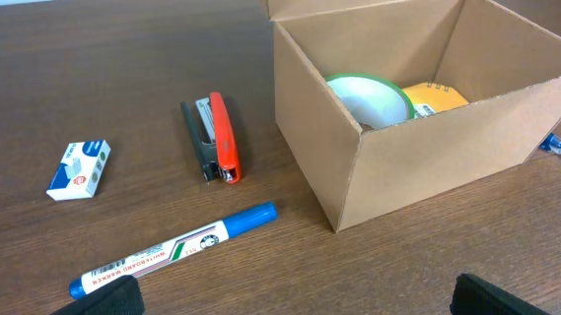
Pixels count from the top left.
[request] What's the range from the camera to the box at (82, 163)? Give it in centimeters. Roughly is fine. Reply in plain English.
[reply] The distance from the camera to the box at (82, 163) is 25 cm.
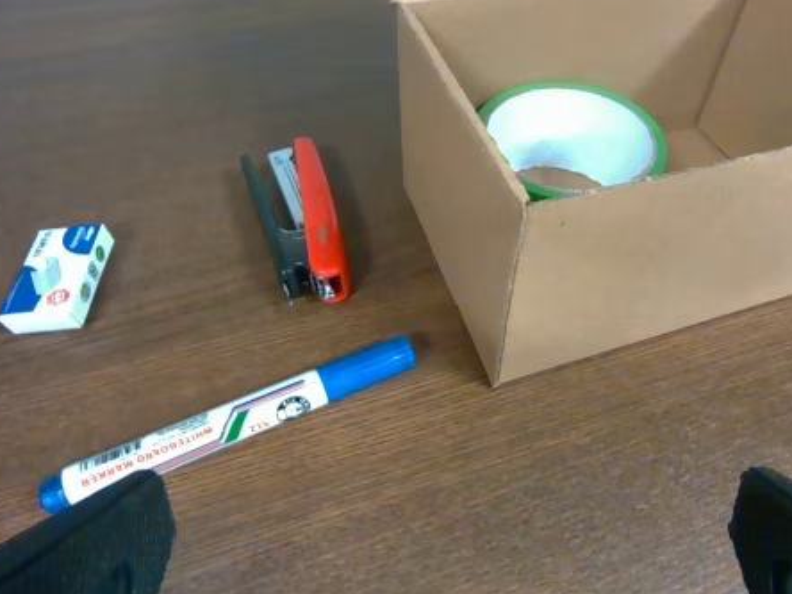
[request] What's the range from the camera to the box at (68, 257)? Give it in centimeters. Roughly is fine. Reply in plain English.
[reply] The distance from the camera to the box at (68, 257) is 26 cm.
